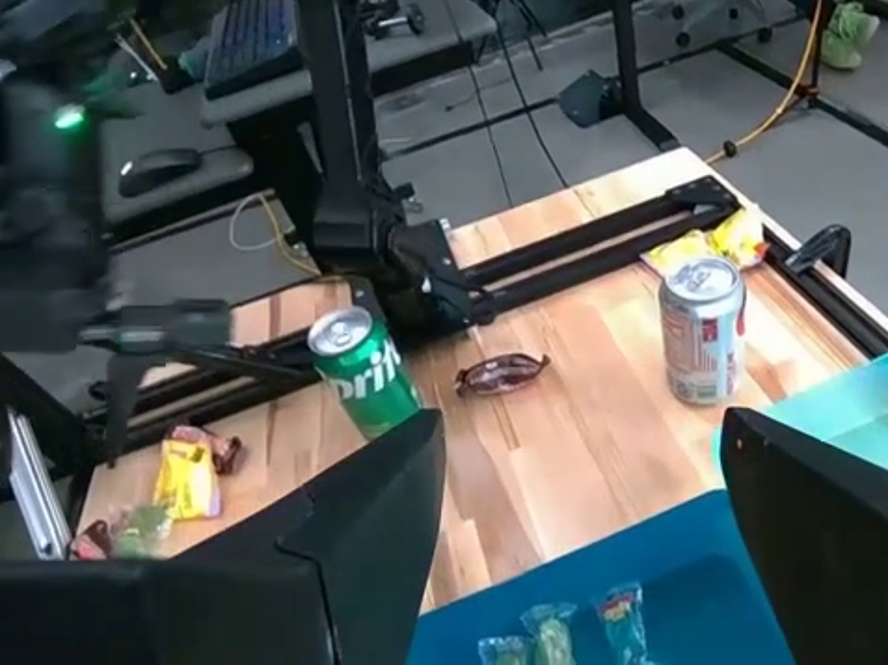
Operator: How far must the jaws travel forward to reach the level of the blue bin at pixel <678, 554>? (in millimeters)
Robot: That'd be 241 millimeters.
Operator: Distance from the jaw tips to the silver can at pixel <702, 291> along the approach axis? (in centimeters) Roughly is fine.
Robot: Roughly 33 centimeters.
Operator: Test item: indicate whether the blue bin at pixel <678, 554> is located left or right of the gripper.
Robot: Looks like right.
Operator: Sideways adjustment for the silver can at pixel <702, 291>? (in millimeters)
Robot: About 112 millimeters to the right, I think.
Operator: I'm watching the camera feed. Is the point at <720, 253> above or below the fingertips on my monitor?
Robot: The point at <720, 253> appears above the fingertips in the image.
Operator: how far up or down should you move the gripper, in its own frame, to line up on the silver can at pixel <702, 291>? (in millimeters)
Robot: Go 74 millimeters down.
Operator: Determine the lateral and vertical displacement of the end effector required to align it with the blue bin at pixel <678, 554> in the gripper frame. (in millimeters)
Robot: The gripper should go 88 millimeters to the right and 236 millimeters down.
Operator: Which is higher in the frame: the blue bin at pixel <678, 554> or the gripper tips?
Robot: The gripper tips are higher in the frame.
